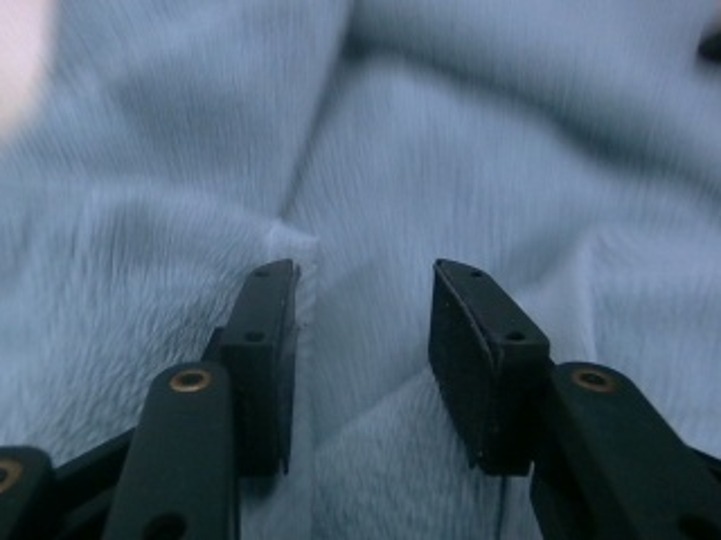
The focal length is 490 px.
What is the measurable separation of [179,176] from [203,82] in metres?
0.032

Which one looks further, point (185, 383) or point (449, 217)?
point (449, 217)

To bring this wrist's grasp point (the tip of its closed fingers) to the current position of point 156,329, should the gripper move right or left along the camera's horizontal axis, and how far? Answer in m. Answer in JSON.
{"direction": "left", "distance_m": 0.041}

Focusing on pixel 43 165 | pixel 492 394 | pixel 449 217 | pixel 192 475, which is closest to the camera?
pixel 192 475

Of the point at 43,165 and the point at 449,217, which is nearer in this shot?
the point at 43,165

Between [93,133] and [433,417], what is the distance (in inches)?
4.70

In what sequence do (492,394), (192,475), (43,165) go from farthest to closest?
1. (43,165)
2. (492,394)
3. (192,475)

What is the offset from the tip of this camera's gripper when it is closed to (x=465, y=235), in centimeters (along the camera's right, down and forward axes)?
(3.5, -1.9, 5.3)

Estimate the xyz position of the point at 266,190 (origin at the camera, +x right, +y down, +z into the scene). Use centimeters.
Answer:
(-2.9, -2.5, 15.1)

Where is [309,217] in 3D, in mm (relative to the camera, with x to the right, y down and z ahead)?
(-17, -17, 158)

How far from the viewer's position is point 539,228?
0.174m

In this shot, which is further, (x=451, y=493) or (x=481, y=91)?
(x=481, y=91)

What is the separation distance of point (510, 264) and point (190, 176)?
0.350 feet

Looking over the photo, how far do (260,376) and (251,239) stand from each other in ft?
0.189

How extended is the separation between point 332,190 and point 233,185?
0.034 metres

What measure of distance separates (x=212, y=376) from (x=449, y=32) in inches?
6.46

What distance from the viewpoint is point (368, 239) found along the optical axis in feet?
0.510

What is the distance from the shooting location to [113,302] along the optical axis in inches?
3.80

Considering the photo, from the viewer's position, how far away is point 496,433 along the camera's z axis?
8.1 centimetres

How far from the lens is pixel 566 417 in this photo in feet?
0.225

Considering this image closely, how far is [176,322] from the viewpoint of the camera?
0.326ft

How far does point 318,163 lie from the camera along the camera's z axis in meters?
0.169

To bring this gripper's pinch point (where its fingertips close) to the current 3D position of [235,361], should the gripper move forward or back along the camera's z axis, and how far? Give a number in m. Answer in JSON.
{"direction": "back", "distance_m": 0.039}

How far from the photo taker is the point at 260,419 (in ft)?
0.250

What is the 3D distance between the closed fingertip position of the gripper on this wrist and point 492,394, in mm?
43

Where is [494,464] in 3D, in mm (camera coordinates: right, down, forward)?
(22, 32, 82)

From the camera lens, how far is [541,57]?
0.618 ft
